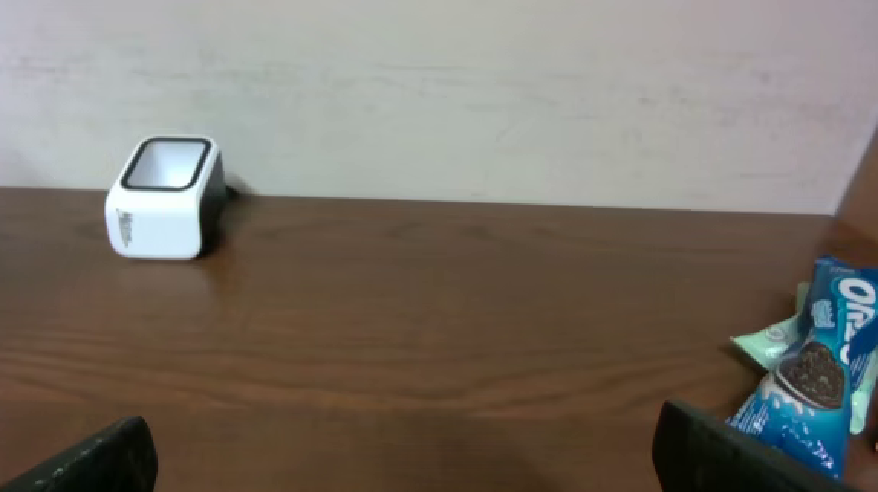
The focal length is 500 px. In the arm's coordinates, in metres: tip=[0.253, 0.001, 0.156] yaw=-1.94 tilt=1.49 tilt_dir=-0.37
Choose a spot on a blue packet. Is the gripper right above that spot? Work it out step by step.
Blue packet: at (793, 413)
Going straight down, the gripper lands: below the image
Offset right in the image ≈ 0.235 m
Offset up in the image ≈ 0.146 m
Image right, in the arm's axes = (cos(yaw), sin(yaw)) = (cos(-1.94), sin(-1.94)) = (-0.361, -0.933)
Image up, in the arm's axes = (-sin(yaw), cos(yaw)) = (0.933, -0.361)
Move = offset right × image right + offset up × image up = 0.235 × (-0.361, -0.933) + 0.146 × (0.933, -0.361) = (0.051, -0.272) m
Goal = tip + move = (0.253, 0.001) + (0.051, -0.272) = (0.304, -0.271) m
Distance to move = √(0.051² + (-0.272)²) = 0.277 m
Lined up (within 0.02 m)? 0.277 ≥ 0.02, so no
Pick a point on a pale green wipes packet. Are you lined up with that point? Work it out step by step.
Pale green wipes packet: at (767, 344)
Going straight down, the gripper lands: below the image
Offset right in the image ≈ 0.265 m
Offset up in the image ≈ 0.214 m
Image right, in the arm's axes = (cos(yaw), sin(yaw)) = (cos(-1.94), sin(-1.94)) = (-0.361, -0.933)
Image up, in the arm's axes = (-sin(yaw), cos(yaw)) = (0.933, -0.361)
Move = offset right × image right + offset up × image up = 0.265 × (-0.361, -0.933) + 0.214 × (0.933, -0.361) = (0.104, -0.324) m
Goal = tip + move = (0.253, 0.001) + (0.104, -0.324) = (0.357, -0.323) m
Distance to move = √(0.104² + (-0.324)²) = 0.340 m
Lined up (within 0.02 m)? 0.340 ≥ 0.02, so no
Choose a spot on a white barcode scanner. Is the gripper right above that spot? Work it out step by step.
White barcode scanner: at (169, 193)
Going straight down, the gripper lands: below the image
Offset right in the image ≈ -0.206 m
Offset up in the image ≈ 0.363 m
Image right, in the arm's axes = (cos(yaw), sin(yaw)) = (cos(-1.94), sin(-1.94)) = (-0.361, -0.933)
Image up, in the arm's axes = (-sin(yaw), cos(yaw)) = (0.933, -0.361)
Move = offset right × image right + offset up × image up = -0.206 × (-0.361, -0.933) + 0.363 × (0.933, -0.361) = (0.413, 0.061) m
Goal = tip + move = (0.253, 0.001) + (0.413, 0.061) = (0.666, 0.062) m
Distance to move = √(0.413² + 0.061²) = 0.417 m
Lined up (within 0.02 m)? 0.417 ≥ 0.02, so no
